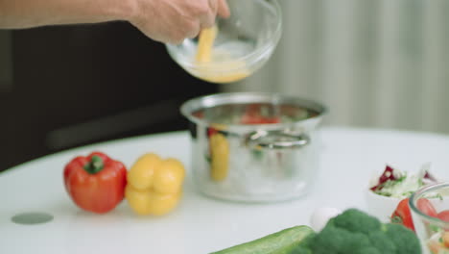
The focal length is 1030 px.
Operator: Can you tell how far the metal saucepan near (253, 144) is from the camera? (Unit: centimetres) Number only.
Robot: 147.1
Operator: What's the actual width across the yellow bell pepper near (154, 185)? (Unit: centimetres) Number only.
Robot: 8.4
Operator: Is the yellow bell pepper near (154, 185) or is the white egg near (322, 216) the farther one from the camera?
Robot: yellow bell pepper
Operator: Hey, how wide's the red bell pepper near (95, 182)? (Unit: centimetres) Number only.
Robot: 8.2
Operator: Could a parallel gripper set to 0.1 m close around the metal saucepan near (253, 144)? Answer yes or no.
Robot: No.
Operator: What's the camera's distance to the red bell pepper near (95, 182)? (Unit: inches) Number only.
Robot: 57.7
